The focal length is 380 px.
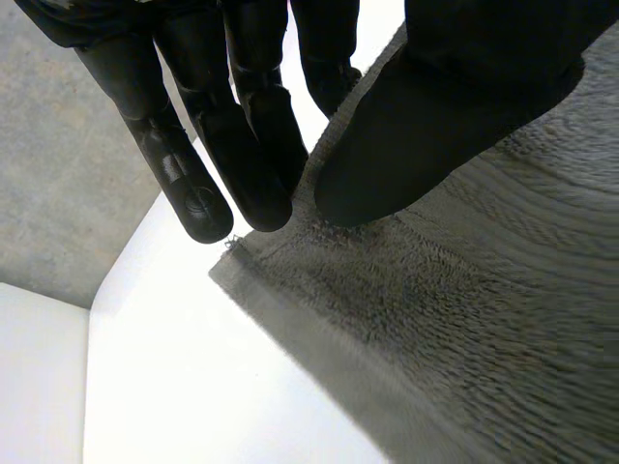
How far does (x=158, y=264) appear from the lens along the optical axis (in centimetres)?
46.3

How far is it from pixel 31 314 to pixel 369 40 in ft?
1.772

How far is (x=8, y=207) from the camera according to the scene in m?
0.508

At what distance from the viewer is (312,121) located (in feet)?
1.178

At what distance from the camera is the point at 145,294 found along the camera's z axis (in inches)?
17.65

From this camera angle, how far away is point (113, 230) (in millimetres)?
580

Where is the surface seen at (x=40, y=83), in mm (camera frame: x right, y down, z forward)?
(-342, -192, 475)

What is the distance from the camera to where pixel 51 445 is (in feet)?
1.201

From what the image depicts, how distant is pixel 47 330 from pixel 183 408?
329mm

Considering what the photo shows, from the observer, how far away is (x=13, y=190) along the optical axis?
0.504 metres

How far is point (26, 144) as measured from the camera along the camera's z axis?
492 mm

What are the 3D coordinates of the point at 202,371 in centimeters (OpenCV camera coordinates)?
(-8.3, 10.5, 29.2)

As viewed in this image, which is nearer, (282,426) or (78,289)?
(282,426)

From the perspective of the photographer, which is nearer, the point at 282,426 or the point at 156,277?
the point at 282,426

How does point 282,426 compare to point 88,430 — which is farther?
point 88,430

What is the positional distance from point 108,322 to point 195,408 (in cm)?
28.0

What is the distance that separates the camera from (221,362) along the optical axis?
28.0 cm

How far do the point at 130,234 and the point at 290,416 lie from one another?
0.482 meters

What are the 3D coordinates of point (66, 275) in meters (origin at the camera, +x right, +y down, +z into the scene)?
(-0.371, 0.061, 0.573)

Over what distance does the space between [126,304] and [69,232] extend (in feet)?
0.556

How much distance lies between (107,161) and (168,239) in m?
0.172

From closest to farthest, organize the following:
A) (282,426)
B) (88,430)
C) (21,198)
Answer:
(282,426) < (88,430) < (21,198)

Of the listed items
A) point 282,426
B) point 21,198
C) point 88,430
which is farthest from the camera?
point 21,198
